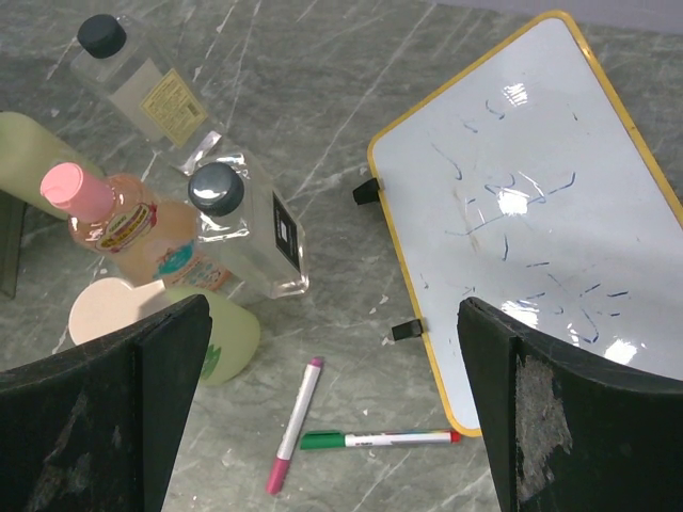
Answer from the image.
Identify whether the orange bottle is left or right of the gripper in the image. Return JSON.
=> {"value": "left"}
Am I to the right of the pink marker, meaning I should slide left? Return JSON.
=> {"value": true}
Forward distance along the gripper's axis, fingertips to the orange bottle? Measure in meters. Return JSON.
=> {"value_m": 0.130}
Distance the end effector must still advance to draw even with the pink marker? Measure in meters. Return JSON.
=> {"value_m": 0.009}
